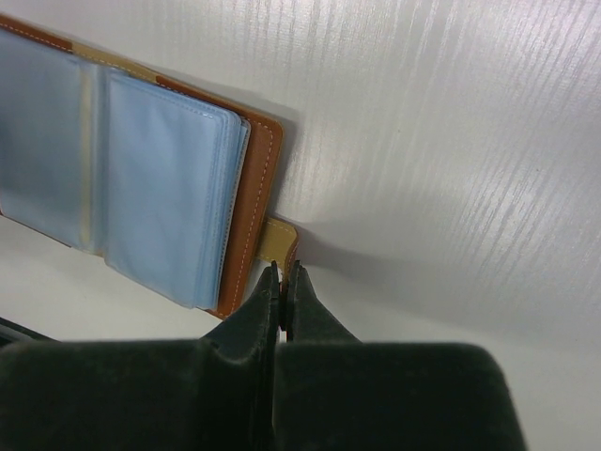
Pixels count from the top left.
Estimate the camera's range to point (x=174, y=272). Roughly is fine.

around 18 centimeters

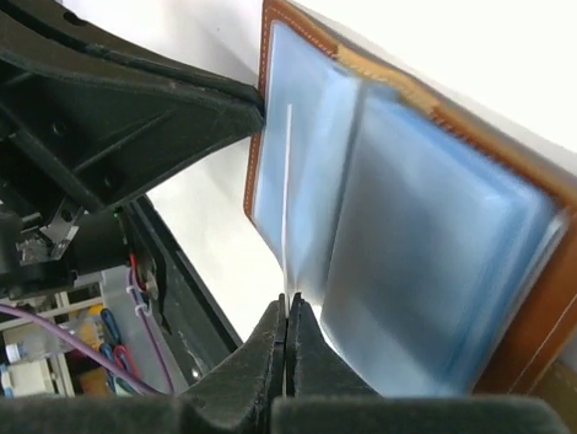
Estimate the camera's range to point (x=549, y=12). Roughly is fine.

around 10 centimeters

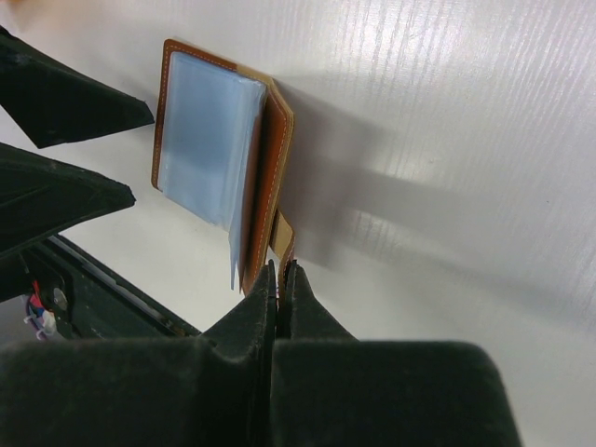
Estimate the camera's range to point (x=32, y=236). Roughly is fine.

around 18 centimeters

